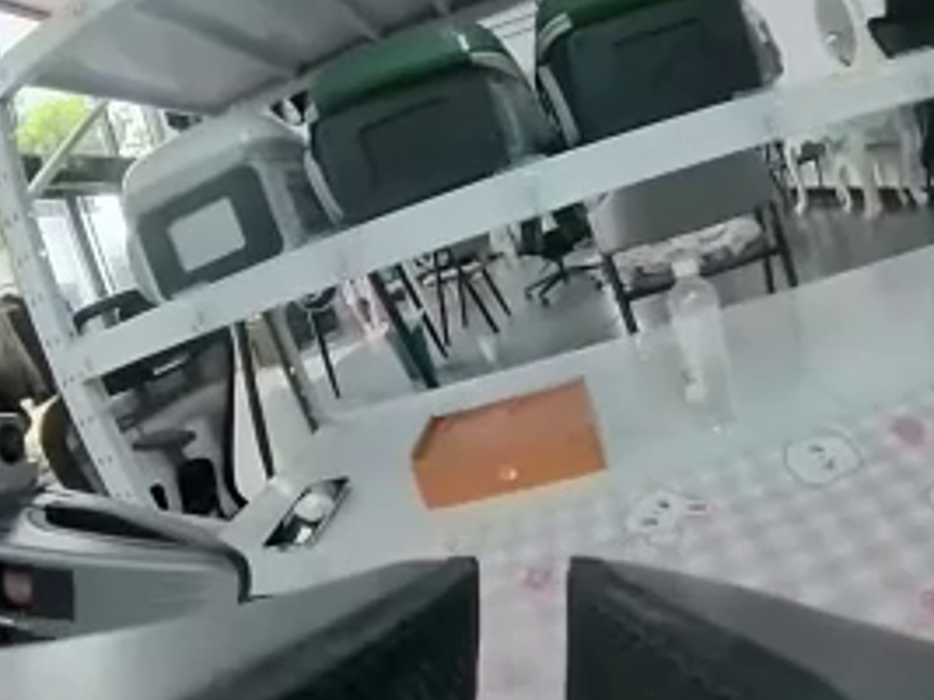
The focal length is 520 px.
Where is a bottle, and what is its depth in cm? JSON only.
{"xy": [694, 302], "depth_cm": 62.0}
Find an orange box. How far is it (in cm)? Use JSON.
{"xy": [536, 439], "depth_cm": 64.1}
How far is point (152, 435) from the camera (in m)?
0.91
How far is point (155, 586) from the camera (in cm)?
14.9
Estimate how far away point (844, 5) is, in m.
2.92
